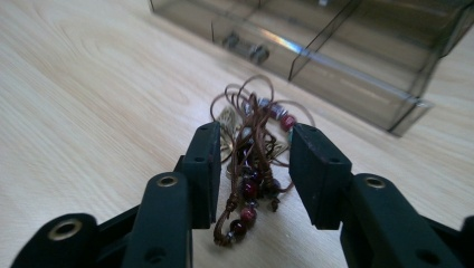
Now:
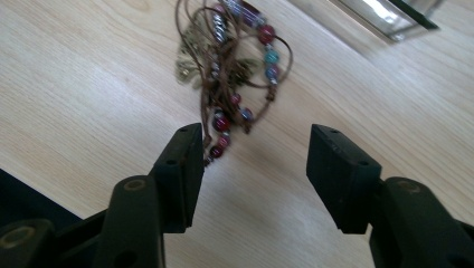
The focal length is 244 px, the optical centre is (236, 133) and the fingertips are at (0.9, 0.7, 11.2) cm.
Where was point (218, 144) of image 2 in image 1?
[242, 217]
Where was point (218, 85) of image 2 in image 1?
[249, 147]
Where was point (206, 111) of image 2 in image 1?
[234, 170]
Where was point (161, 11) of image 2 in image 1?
[198, 105]
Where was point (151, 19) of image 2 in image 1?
[189, 110]
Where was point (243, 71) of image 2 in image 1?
[271, 147]
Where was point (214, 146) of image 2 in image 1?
[236, 220]
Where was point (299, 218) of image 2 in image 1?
out of view
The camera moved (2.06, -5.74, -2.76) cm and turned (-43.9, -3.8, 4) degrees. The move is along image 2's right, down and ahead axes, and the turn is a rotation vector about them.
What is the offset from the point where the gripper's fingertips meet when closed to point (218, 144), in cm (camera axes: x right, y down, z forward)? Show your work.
In image 1: (242, 217)
Lens distortion: small
With the camera's turn undone = (242, 217) rotated by (43.9, 3.8, -4) degrees = (259, 18)
Shift in y = 18 - 144 = -126 px
Pixels from centre = 18 - 133 = -115 px
Depth = (focal length * move down - pixels from centre * move ahead) / shift = (244 * (-5.74) - (-115) * (-2.76)) / (-126) = (-1400.56 - 317.4) / (-126) = -1717.96 / (-126) = 13.6 cm
Right of the camera = (x - centre x) * depth / focal length = (218 - 236) * 13.6 / 244 = -1.0 cm
Down from the camera = (y - centre y) * depth / focal length = (144 - 133) * 13.6 / 244 = 0.6 cm
From the fingertips = (right, down, depth) - fingertips = (-1.0, 0.6, 13.6) - (0.9, 0.7, 11.2) = (-1.9, -0.1, 2.4) cm
Would closing now pinch that exact spot? no
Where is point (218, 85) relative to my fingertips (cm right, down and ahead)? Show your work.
In image 1: (249, 147)
Lens distortion: small
With the camera's turn undone = (249, 147) rotated by (43.9, 3.8, -4) degrees = (266, -79)
Shift in y = -79 - 85 = -164 px
Pixels from centre = -79 - 133 = -212 px
Depth = (focal length * move down - pixels from centre * move ahead) / shift = (244 * (-5.74) - (-212) * (-2.76)) / (-164) = (-1400.56 - 585.12) / (-164) = -1985.68 / (-164) = 12.1 cm
Right of the camera = (x - centre x) * depth / focal length = (218 - 236) * 12.1 / 244 = -0.9 cm
Down from the camera = (y - centre y) * depth / focal length = (85 - 133) * 12.1 / 244 = -2.4 cm
From the fingertips = (right, down, depth) - fingertips = (-0.9, -2.4, 12.1) - (0.9, 0.7, 11.2) = (-1.8, -3.1, 0.9) cm
Would closing now pinch that exact spot? no
